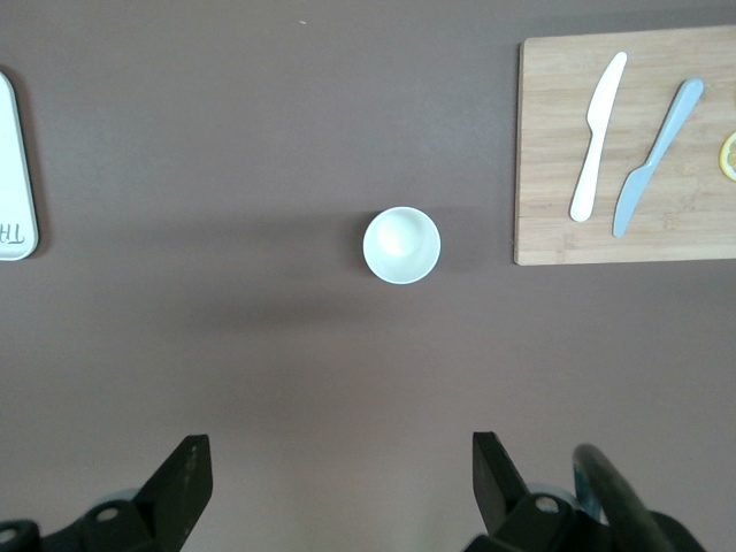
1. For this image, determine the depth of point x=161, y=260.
Its depth is about 53.3 cm.
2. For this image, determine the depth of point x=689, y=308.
Its depth is about 52.6 cm.
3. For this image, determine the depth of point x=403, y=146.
Its depth is about 49.6 cm.
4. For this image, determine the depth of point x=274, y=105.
Its depth is about 49.0 cm.
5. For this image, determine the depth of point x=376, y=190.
Its depth is about 50.9 cm.
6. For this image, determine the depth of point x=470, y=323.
Its depth is about 54.0 cm.
